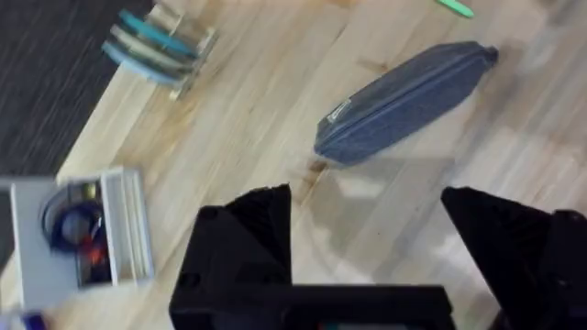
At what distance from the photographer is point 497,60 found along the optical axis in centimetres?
43.6

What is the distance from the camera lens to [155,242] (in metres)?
0.548

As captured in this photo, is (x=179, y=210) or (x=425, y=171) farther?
(x=179, y=210)

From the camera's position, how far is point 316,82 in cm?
50.2

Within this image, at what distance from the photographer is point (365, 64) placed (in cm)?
48.7

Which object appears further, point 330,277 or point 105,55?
point 105,55

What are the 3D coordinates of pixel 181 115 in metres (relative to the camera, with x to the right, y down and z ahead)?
(-0.182, -0.088, 0.553)

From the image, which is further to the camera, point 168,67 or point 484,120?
point 168,67

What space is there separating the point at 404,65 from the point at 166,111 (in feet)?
1.248

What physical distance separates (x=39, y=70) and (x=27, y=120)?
0.263 meters

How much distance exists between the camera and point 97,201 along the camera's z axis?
547 mm

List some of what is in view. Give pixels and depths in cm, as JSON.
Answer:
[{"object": "small tag", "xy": [338, 112], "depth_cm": 43.6}]

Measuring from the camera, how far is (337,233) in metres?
0.479

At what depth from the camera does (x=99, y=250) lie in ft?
1.744

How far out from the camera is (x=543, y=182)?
0.422m

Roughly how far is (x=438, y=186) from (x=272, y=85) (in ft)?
0.928

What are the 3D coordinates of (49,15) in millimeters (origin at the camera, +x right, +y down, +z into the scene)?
(-1228, -782, 1701)

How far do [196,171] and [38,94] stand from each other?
5.417 ft
